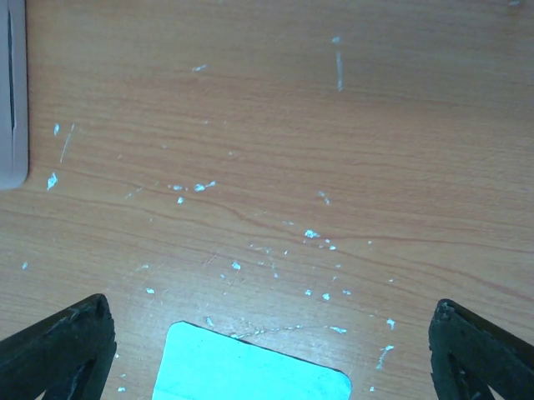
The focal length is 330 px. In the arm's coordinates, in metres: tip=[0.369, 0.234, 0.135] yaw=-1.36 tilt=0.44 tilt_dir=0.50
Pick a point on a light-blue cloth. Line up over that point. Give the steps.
Light-blue cloth: pixel (206, 364)
Spot straight below the gripper: (297, 234)
Gap right in the picture: about -0.067 m
Gap up in the picture: about -0.097 m
Picture right, in the arm's axes = (cos(yaw), sin(yaw)) = (cos(-1.36), sin(-1.36)) = (0.209, -0.978)
Picture up, in the arm's axes = (-sin(yaw), cos(yaw)) = (0.978, 0.209)
Move = gap right * picture right + gap up * picture up = -0.067 * (0.209, -0.978) + (-0.097) * (0.978, 0.209) = (-0.109, 0.045) m
Goal = tip + move = (0.369, 0.234) + (-0.109, 0.045) = (0.260, 0.279) m
Length of the move = sqrt((-0.109)^2 + 0.045^2) = 0.118 m
Already lined up (within 0.02 m)? 0.118 >= 0.02, so no
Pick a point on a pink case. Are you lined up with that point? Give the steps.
Pink case: pixel (13, 79)
Spot straight below the gripper: (297, 234)
Gap right in the picture: about -0.193 m
Gap up in the picture: about 0.108 m
Picture right, in the arm's axes = (cos(yaw), sin(yaw)) = (cos(-1.36), sin(-1.36)) = (0.209, -0.978)
Picture up, in the arm's axes = (-sin(yaw), cos(yaw)) = (0.978, 0.209)
Move = gap right * picture right + gap up * picture up = -0.193 * (0.209, -0.978) + 0.108 * (0.978, 0.209) = (0.065, 0.211) m
Goal = tip + move = (0.369, 0.234) + (0.065, 0.211) = (0.434, 0.445) m
Length of the move = sqrt(0.065^2 + 0.211^2) = 0.221 m
Lined up (within 0.02 m)? 0.221 >= 0.02, so no
